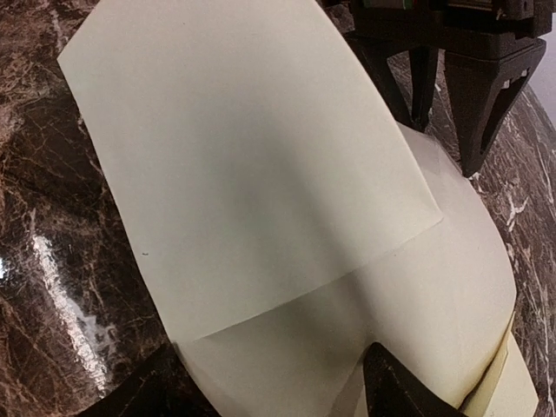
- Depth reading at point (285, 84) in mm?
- 91 mm
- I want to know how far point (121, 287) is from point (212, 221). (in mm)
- 43 mm
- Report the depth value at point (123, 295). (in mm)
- 98 mm
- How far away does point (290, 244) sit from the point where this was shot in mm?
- 96 mm
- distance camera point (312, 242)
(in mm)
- 95 mm
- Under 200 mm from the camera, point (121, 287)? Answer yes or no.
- yes
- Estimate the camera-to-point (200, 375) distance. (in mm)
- 96 mm
